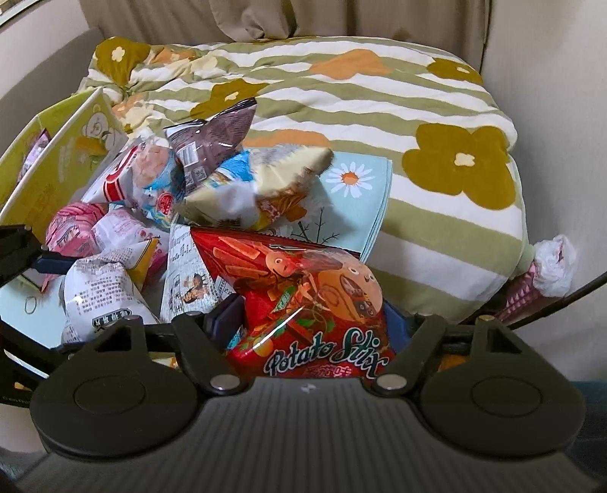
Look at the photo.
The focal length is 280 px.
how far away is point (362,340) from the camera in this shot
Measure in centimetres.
11.1 centimetres
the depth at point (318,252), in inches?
5.3 inches
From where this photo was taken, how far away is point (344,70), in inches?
30.6 inches
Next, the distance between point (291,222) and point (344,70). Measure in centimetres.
72.4 centimetres
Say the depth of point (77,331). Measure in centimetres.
13.3 centimetres
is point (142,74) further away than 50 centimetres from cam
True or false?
True
